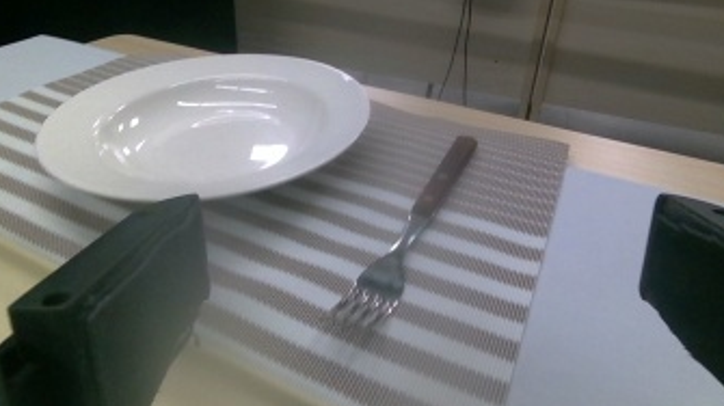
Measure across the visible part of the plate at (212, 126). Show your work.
Actual size ≈ 20.2 cm
Edge pixels: (36, 140), (368, 115)
Size in pixels = sqrt((368 - 36)^2 + (140 - 115)^2) = 333 px
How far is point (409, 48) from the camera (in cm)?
147.1
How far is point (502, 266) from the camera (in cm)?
24.8
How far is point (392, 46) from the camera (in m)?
1.485
